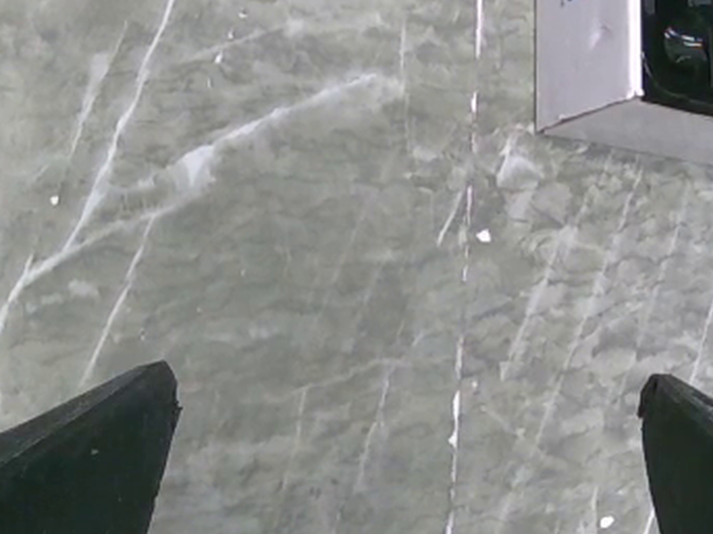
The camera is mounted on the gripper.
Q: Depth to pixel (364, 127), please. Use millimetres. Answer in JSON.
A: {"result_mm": 318}
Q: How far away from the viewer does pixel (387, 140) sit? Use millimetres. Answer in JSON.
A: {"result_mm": 322}
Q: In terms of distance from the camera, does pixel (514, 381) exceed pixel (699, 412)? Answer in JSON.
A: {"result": true}
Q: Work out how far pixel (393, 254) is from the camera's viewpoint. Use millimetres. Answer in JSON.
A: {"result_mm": 319}
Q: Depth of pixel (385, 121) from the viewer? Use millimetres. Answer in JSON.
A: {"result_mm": 322}
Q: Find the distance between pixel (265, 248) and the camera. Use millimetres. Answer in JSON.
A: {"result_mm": 297}
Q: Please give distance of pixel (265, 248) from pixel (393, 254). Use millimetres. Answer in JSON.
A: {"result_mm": 52}
